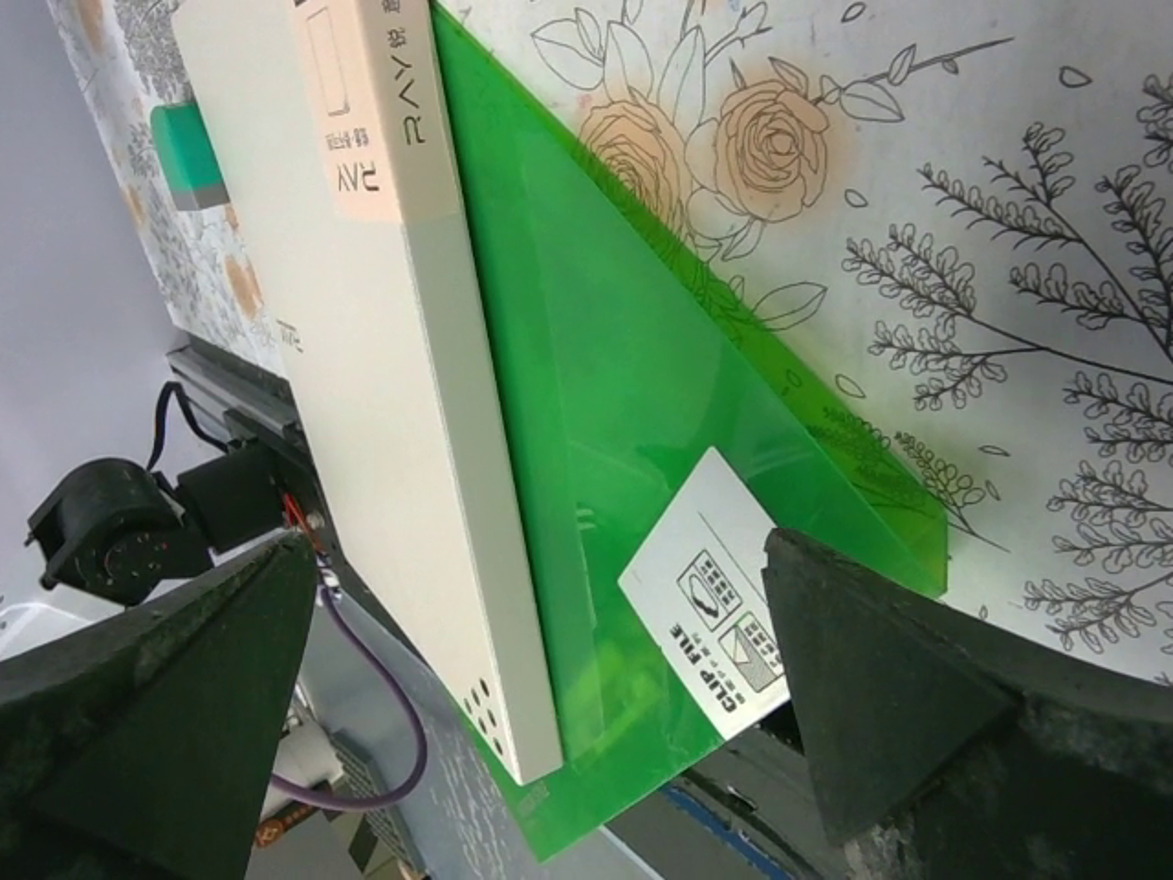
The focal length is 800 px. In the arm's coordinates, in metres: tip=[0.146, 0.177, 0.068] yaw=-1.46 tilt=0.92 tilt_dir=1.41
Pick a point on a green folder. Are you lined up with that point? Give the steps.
Green folder: at (646, 371)
Spot straight below the gripper: (727, 440)
Gap right in the image ≈ -0.029 m
Gap up in the image ≈ 0.002 m
Image right, in the arm's axes = (cos(yaw), sin(yaw)) = (cos(-1.46), sin(-1.46)) = (0.111, -0.994)
Image up, in the arm's axes = (-sin(yaw), cos(yaw)) = (0.994, 0.111)
Move = gap right × image right + gap up × image up = -0.029 × (0.111, -0.994) + 0.002 × (0.994, 0.111) = (-0.001, 0.029) m
Goal = tip + move = (0.146, 0.177) + (-0.001, 0.029) = (0.145, 0.206) m
Distance to move = √((-0.001)² + 0.029²) = 0.029 m
Lined up (within 0.02 m)? 0.029 ≥ 0.02, so no
